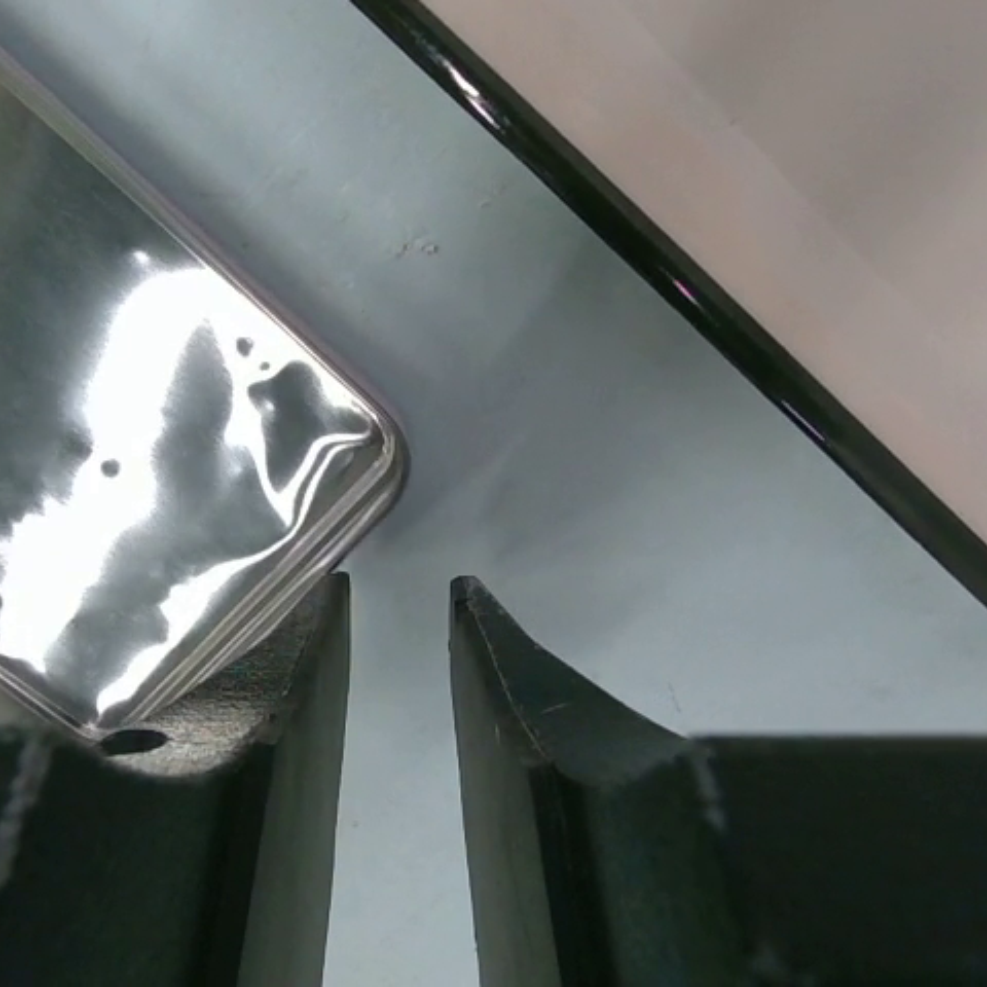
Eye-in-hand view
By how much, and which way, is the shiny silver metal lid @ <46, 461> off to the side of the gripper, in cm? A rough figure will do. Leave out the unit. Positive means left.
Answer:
7
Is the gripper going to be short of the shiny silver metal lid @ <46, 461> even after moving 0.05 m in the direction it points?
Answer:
no
